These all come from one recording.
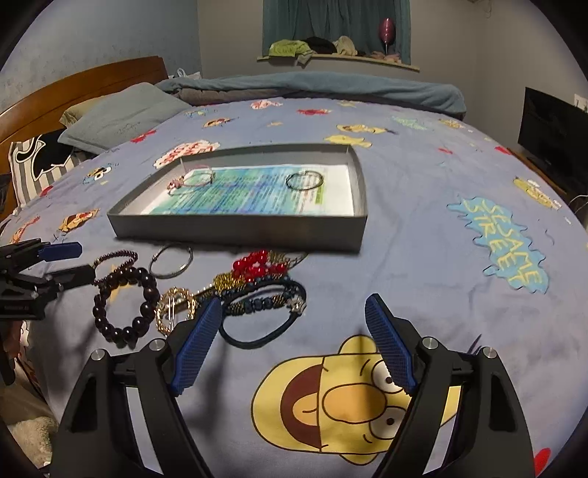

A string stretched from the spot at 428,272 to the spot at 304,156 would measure 24.1cm.
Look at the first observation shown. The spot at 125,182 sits 37.8cm from the camera.
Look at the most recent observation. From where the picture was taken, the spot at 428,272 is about 15.9cm away.
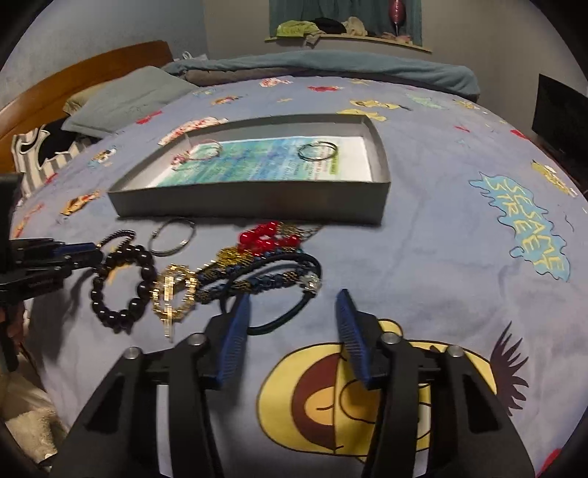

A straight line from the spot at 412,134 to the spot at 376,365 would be 35.2cm long.
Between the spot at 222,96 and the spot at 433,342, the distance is 89.2cm.
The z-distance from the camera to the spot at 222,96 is 68.5cm.
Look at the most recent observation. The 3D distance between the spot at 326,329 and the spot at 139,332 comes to 12.5cm.
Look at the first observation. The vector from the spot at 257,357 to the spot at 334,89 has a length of 120.8cm.
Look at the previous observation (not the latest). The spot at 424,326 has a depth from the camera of 12.4cm.
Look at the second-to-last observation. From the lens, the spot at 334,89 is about 95.3cm away.
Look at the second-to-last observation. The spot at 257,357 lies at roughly 12.7cm from the camera.
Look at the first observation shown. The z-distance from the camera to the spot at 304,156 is 32.2cm.
